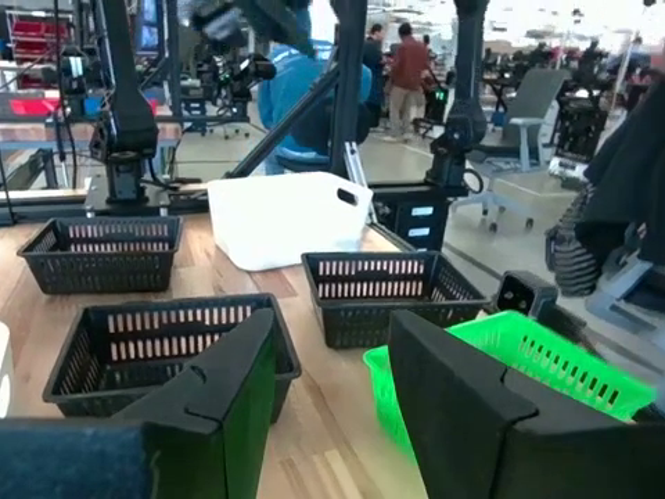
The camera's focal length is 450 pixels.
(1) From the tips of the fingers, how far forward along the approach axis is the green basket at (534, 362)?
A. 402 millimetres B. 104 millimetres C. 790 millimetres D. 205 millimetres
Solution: D
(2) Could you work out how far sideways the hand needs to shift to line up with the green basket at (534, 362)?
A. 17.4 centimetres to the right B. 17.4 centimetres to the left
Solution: A
